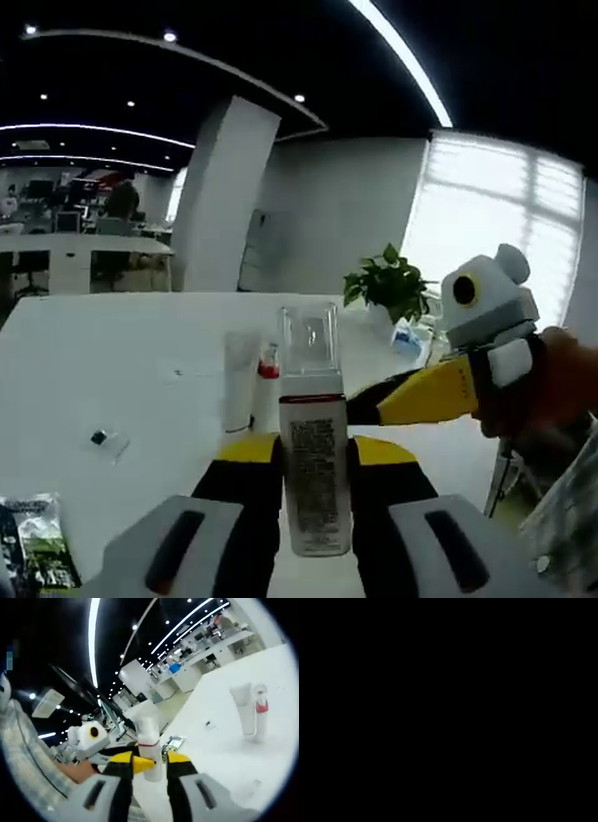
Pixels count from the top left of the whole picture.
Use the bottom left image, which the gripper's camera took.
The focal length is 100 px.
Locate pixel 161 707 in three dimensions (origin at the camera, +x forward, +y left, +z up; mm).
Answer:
(3649, -440, 92)

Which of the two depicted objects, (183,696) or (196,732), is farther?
(183,696)

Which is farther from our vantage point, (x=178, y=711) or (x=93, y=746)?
(x=178, y=711)

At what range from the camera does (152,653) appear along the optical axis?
16.185 feet

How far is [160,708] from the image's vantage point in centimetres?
356.2

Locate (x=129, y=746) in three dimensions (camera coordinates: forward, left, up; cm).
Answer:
(18.3, 4.1, -7.4)

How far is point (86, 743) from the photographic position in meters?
0.16

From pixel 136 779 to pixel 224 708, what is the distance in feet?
1.80

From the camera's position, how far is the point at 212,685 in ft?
1.99

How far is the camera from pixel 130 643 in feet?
9.40

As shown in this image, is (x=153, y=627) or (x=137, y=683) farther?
(x=137, y=683)

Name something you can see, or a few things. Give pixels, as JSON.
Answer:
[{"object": "red-banded bottle", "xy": [261, 715]}, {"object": "white tube", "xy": [244, 710]}]

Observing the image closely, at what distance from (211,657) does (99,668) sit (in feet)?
13.37

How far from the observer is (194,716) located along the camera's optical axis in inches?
20.21

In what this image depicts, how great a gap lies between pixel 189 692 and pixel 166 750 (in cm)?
267.0

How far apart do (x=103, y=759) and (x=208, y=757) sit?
1.013ft

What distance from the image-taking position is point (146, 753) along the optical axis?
0.416 ft

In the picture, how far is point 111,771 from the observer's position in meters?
0.06
